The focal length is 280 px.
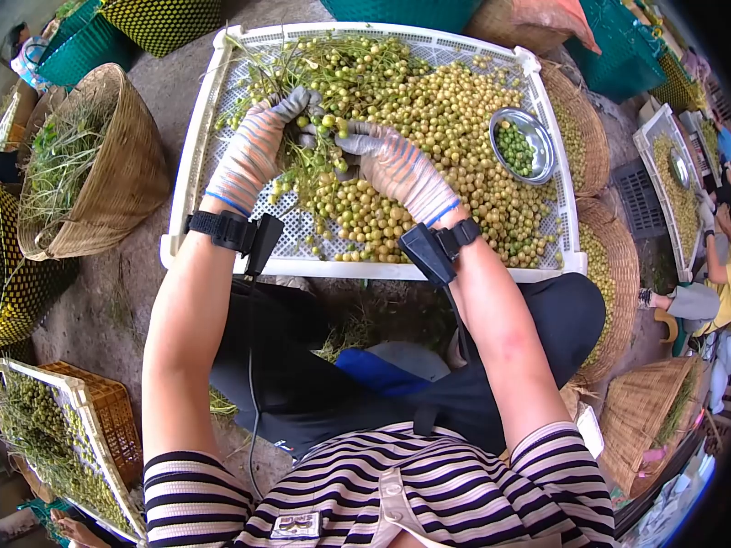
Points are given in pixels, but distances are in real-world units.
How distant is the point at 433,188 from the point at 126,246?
1.00 meters

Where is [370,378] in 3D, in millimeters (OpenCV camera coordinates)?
(13, 209, 539)

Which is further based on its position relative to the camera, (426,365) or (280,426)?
(426,365)

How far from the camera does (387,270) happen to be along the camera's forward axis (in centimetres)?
43.4

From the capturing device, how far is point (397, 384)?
21.97 inches

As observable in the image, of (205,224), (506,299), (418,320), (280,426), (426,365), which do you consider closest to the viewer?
(205,224)

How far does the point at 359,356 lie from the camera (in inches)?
21.78

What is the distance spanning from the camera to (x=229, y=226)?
0.24 m

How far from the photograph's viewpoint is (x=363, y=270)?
43.1 cm

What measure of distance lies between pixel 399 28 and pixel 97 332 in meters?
1.40

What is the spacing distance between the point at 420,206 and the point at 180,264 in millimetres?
266

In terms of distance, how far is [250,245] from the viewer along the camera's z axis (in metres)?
0.28

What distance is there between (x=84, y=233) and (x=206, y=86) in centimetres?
46.4

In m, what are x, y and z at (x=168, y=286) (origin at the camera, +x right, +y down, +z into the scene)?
(-0.181, 0.013, 0.215)

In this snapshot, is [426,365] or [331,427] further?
[426,365]

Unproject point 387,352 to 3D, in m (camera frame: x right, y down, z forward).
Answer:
(0.048, 0.164, 0.575)

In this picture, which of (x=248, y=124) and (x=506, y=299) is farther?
(x=506, y=299)

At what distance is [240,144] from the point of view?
24.2cm

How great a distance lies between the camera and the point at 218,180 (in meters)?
0.24

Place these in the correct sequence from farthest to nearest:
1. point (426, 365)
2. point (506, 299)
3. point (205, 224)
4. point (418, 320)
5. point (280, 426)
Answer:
point (418, 320), point (426, 365), point (280, 426), point (506, 299), point (205, 224)

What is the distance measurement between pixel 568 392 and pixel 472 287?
2.189 feet

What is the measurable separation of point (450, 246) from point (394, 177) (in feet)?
0.32

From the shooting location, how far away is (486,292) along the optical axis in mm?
295
